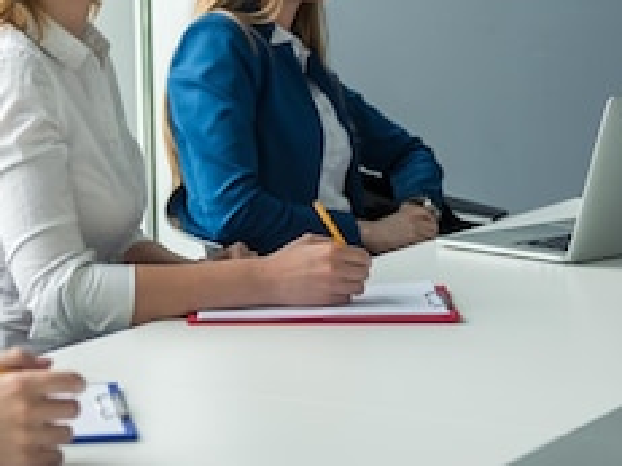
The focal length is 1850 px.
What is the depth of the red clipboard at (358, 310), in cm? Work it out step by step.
Endpoints: (188, 317), (459, 312)
True span ≈ 33.3 cm
Span in pixels = √((459 - 188)² + (317 - 312)²) = 271 px
Distance = focal length · true span / span in pixels = 1850 · 33.3 / 271 = 227.3 cm
